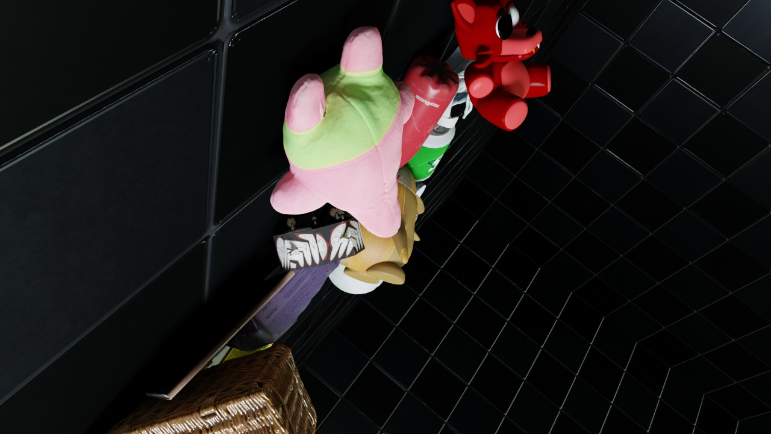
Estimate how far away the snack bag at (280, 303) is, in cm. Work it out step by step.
Endpoints: (329, 263), (246, 350)
Physical size ≈ 17.7 cm
Size in the image = sqrt((329 - 246)^2 + (350 - 263)^2) = 120 px
Focal length ≈ 550 px
Depth = focal length * physical size / size in the image = 550 * 17.7 / 120 = 81.1 cm
